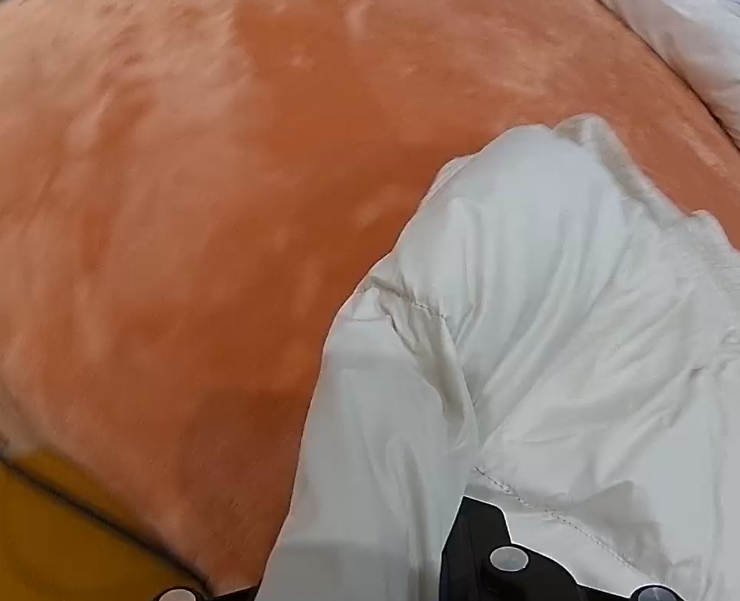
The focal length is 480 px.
Operator: Find the orange bed cover. Give the pixel, then the depth in meters. Return JSON.
Robot: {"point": [172, 156], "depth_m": 0.208}
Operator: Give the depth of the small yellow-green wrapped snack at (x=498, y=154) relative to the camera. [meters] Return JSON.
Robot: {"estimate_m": null}
